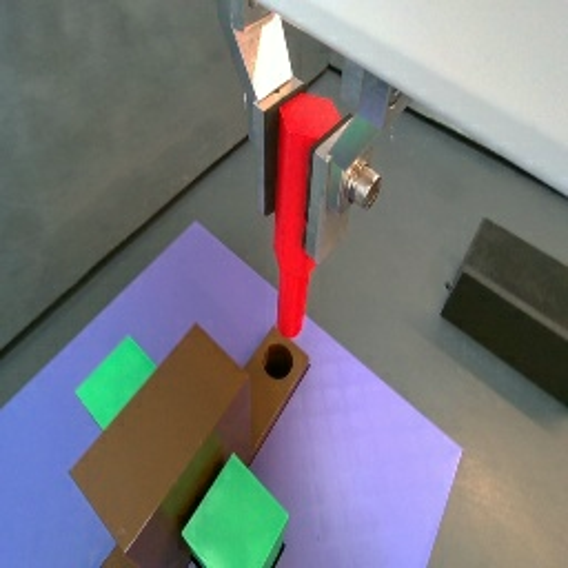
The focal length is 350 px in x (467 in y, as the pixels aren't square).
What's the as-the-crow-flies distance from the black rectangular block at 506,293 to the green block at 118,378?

28.6 cm.

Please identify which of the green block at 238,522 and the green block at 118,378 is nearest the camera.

The green block at 238,522.

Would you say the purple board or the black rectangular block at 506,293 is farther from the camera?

The black rectangular block.

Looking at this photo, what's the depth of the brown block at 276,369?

24.5 cm.

